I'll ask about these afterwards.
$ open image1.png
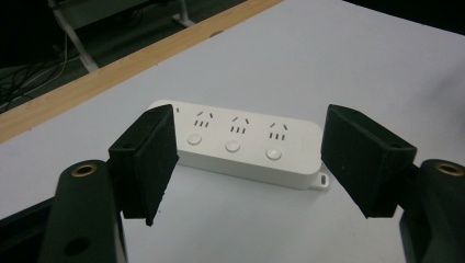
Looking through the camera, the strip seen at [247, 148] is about 242 mm away.
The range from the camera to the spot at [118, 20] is 2002 mm.
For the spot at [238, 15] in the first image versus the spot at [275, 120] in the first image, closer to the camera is the spot at [275, 120] in the first image.
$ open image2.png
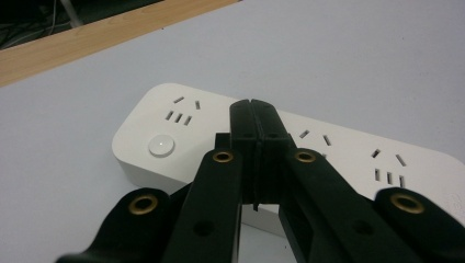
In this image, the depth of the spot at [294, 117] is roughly 154 mm.
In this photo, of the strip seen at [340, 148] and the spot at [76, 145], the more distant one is the spot at [76, 145].
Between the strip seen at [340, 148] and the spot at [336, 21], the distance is 215 mm.
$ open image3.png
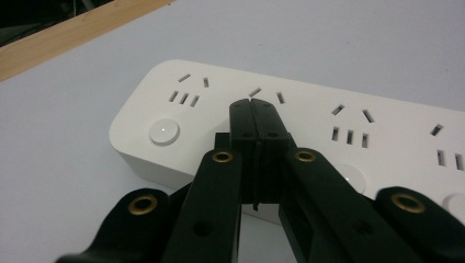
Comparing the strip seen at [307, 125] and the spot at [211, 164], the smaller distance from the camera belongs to the spot at [211, 164].
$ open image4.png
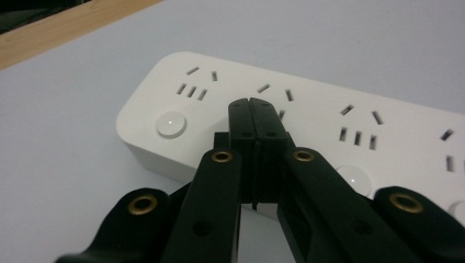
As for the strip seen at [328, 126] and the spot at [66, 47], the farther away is the spot at [66, 47].
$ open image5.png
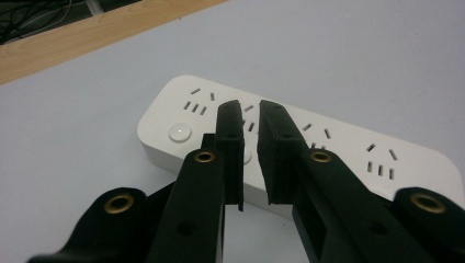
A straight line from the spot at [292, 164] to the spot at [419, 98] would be 204 mm long.
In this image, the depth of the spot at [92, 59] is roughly 244 mm.
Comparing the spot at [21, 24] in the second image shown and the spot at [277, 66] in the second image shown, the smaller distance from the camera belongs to the spot at [277, 66] in the second image shown.
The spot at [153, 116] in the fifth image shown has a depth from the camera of 167 mm.
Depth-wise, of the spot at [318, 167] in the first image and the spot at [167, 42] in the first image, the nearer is the spot at [318, 167] in the first image.
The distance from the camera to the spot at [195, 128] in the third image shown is 118 mm.
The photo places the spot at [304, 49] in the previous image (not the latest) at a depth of 185 mm.
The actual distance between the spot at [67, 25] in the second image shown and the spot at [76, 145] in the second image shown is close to 1788 mm.
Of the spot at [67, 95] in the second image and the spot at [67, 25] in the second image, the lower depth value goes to the spot at [67, 95] in the second image.
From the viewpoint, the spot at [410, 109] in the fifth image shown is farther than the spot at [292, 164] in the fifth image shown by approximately 123 mm.
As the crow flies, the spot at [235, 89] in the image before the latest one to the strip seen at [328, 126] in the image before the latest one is 51 mm.
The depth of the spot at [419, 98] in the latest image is 216 mm.
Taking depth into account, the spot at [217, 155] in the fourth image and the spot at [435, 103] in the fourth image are 155 mm apart.
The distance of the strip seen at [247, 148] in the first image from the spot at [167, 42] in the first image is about 342 mm.
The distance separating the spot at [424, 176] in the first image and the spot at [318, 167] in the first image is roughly 157 mm.
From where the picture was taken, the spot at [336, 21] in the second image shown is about 287 mm away.
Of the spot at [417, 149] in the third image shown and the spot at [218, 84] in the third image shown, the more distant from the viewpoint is the spot at [218, 84] in the third image shown.
